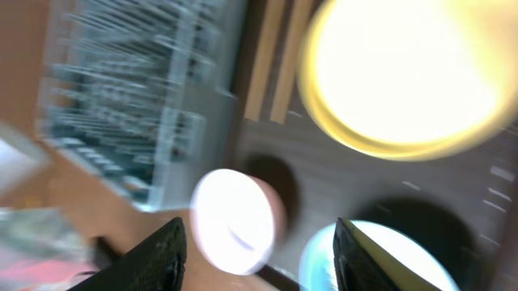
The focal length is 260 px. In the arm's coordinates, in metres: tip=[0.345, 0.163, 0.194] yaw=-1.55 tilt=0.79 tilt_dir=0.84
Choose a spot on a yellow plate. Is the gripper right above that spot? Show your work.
Yellow plate: pixel (491, 43)
Going straight down, the gripper lands at: (379, 193)
Gap right in the picture ≈ 0.087 m
Gap up in the picture ≈ 0.124 m
Picture right, in the arm's axes = (cos(yaw), sin(yaw)) = (cos(-1.55), sin(-1.55)) = (0.021, -1.000)
Picture up, in the arm's axes = (-sin(yaw), cos(yaw)) = (1.000, 0.021)
Move = gap right × picture right + gap up × picture up = 0.087 × (0.021, -1.000) + 0.124 × (1.000, 0.021) = (0.126, -0.084) m
Target = tip + move = (0.345, 0.163) + (0.126, -0.084) = (0.471, 0.079) m
Length of the move = √(0.126² + (-0.084)²) = 0.151 m
Lined up (within 0.02 m)? 0.151 ≥ 0.02, so no
